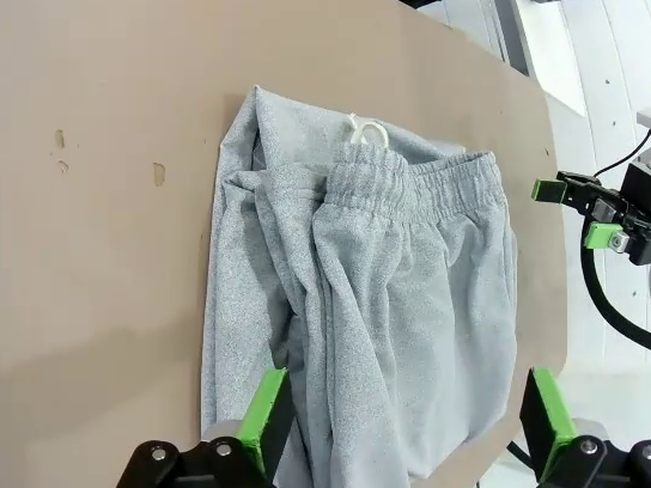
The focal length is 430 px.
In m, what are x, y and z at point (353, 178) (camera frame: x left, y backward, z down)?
(-0.016, -0.242, -0.037)

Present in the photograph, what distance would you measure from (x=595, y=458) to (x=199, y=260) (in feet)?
0.69

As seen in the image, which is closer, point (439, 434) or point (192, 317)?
point (192, 317)

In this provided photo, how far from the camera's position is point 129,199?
0.678ft

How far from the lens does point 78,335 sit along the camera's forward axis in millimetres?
183

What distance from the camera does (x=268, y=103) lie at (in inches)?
9.93

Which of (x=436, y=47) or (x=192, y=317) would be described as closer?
(x=192, y=317)

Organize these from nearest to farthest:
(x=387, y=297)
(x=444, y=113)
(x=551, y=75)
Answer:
(x=387, y=297) → (x=444, y=113) → (x=551, y=75)

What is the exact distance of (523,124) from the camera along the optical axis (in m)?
0.64

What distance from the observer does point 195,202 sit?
0.770ft

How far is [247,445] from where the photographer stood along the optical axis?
95mm

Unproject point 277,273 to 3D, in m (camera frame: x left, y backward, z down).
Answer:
(0.029, -0.258, 0.018)

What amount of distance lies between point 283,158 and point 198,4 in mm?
115

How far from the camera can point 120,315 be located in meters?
0.20

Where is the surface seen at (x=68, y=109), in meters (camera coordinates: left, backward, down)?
(0.128, -0.182, -0.066)

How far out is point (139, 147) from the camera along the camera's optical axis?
211 millimetres

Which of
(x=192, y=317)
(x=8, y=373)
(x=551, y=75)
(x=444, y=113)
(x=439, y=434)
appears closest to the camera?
(x=8, y=373)

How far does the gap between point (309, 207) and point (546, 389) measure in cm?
17.2

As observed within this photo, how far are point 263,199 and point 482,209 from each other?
0.17 meters

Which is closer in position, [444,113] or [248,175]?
[248,175]

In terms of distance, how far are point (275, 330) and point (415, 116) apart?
253 millimetres

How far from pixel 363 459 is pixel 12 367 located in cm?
20.5

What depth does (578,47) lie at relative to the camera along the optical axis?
1394 mm
